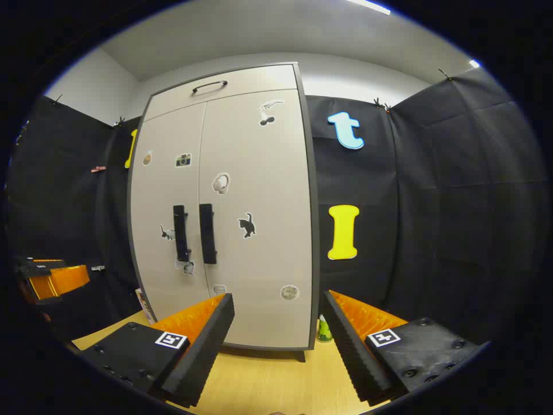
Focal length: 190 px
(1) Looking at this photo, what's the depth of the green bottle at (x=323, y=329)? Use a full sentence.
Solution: Measured from the camera, the green bottle at (x=323, y=329) is 52.5 centimetres away.
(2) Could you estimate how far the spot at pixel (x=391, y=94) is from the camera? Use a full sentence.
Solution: In camera coordinates, the spot at pixel (x=391, y=94) has a depth of 90.2 centimetres.
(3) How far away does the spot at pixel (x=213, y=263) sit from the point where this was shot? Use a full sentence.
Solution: The range from the camera to the spot at pixel (x=213, y=263) is 36.5 centimetres.
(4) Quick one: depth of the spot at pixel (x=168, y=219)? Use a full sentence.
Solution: The distance between the camera and the spot at pixel (x=168, y=219) comes out to 41.0 centimetres.
